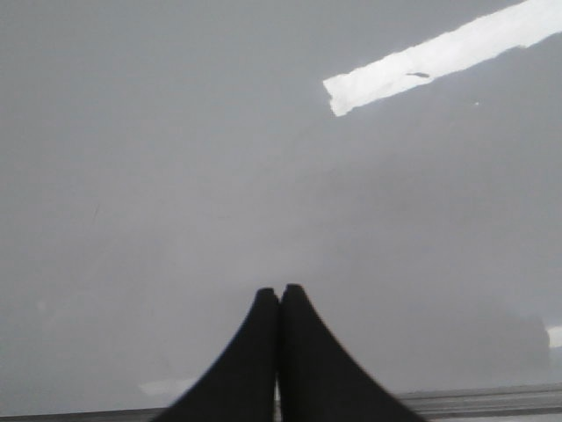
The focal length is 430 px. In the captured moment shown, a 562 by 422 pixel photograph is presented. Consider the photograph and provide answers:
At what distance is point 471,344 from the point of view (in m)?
0.218

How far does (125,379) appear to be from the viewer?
0.287 metres

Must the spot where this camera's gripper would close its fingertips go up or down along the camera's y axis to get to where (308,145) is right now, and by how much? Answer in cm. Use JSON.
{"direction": "up", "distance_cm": 6.4}

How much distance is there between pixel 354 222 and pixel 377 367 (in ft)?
0.257

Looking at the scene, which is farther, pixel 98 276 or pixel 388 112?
pixel 98 276

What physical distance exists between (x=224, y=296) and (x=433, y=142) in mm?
151

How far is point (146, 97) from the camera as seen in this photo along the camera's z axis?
29.0cm

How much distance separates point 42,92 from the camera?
0.329 meters

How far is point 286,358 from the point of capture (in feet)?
0.284

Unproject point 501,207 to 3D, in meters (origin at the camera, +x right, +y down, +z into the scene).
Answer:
(0.109, 0.003, 0.216)

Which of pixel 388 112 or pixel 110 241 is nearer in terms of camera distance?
pixel 388 112

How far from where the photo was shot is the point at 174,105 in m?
0.281

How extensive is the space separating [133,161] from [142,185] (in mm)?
19

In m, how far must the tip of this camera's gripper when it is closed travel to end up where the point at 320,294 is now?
0.134

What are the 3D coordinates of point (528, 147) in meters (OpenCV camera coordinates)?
(0.119, -0.027, 0.212)

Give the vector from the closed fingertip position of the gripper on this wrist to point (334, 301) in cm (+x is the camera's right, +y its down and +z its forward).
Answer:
(2.8, 2.5, 12.8)

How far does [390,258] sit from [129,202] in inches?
6.93

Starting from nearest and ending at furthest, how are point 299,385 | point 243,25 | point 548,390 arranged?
point 299,385 < point 548,390 < point 243,25

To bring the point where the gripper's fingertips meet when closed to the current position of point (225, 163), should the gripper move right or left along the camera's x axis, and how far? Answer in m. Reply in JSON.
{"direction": "left", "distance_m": 0.037}

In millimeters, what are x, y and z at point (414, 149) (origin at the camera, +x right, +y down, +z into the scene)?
(69, -27, 228)

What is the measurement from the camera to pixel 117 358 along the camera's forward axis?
0.952 feet

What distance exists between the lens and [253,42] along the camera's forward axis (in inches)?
10.29

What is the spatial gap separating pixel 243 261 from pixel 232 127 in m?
0.082

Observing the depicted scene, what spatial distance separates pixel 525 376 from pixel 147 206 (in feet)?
0.773

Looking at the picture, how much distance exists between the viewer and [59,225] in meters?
0.319

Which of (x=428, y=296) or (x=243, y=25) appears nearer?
(x=428, y=296)

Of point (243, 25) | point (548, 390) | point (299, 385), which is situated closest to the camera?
point (299, 385)
